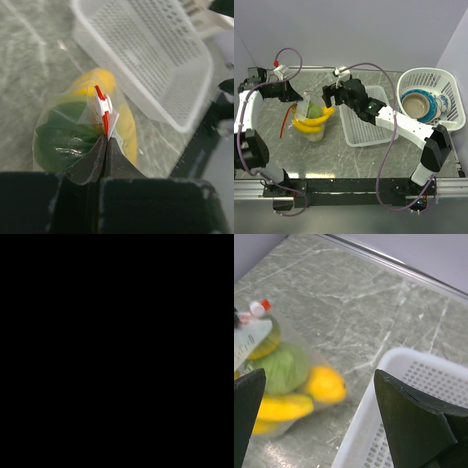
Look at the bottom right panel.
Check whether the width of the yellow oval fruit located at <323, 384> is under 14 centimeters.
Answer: yes
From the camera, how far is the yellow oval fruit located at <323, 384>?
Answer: 29.5 centimeters
